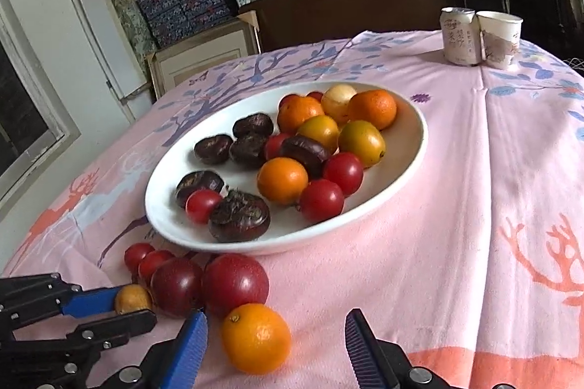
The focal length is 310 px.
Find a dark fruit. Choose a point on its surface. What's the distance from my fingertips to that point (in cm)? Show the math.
Where the fingertips would meet: at (280, 323), depth ≈ 12.9 cm
Dark fruit: at (240, 218), depth ≈ 20.6 cm
Ahead = object depth - fingertip depth = 20.6 - 12.9 = 7.7 cm
Right of the fingertips ≈ -2.6 cm
Down from the fingertips ≈ -5.0 cm
Total distance = √(ahead² + right² + down²) = √(7.7² + (-2.6)² + (-5.0)²) = 9.5 cm
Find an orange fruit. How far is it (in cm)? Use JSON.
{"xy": [257, 338], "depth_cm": 14.1}
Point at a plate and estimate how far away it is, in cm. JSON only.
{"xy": [406, 135], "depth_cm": 22.7}
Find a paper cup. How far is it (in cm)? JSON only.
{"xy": [501, 29], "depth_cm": 26.7}
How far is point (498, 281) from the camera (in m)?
0.14
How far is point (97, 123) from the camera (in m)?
1.24
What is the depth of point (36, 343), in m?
0.12
